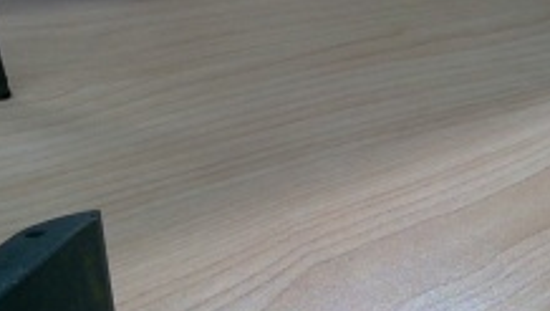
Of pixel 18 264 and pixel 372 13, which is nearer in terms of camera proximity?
pixel 18 264

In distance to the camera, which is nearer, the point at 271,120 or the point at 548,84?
the point at 271,120

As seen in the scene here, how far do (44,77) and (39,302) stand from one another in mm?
263

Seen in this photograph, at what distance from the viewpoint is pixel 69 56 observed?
0.331 m

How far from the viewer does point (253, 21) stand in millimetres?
387

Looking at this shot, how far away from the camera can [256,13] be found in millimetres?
398

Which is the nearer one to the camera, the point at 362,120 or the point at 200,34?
the point at 362,120

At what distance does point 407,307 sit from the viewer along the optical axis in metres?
0.183

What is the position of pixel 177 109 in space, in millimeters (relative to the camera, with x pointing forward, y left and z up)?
(287, 49, 23)

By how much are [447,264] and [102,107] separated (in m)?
0.186

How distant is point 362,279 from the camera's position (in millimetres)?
193

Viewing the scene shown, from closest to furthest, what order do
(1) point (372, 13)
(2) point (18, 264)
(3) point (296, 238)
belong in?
(2) point (18, 264) → (3) point (296, 238) → (1) point (372, 13)

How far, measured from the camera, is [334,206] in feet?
0.745

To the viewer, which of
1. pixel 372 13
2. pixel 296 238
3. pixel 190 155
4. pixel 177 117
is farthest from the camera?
pixel 372 13

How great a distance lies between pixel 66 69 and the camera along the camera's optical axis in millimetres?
318

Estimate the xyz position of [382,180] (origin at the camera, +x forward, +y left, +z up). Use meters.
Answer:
(0.242, -0.048, -0.011)

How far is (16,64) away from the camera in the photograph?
0.321m

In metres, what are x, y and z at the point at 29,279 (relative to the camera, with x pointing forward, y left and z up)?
(0.071, 0.031, -0.016)

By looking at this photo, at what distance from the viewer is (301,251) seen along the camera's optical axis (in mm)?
205

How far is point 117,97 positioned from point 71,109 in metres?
0.024

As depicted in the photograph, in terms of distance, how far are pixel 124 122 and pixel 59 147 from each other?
3.4 centimetres

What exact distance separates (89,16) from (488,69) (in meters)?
0.262

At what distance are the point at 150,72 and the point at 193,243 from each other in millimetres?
144
